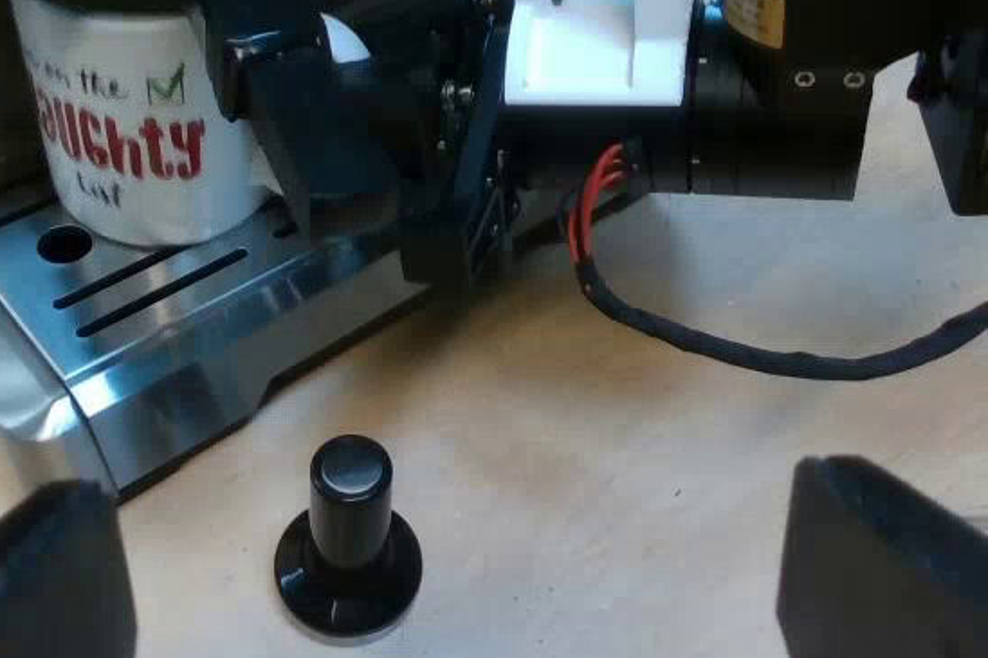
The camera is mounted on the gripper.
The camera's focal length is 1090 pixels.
Which is horizontally closer to the left edge of the image, the black-knob tamper or the white mug?
the white mug
If the image were rotated 180 degrees in its own plane, which side of the white mug would the black-knob tamper be on, right or left?
left
Turn this picture through a half turn: is the espresso machine at pixel (109,356) then on the right or left of it?
right
To spot the drip tray at pixel (168,341) near the end of an edge-to-edge sweep of the photo, should the sweep begin at the left or right edge?
right
Moving your eyes upward from the bottom of the picture, which do you hit first: the white mug or the black-knob tamper?
the black-knob tamper
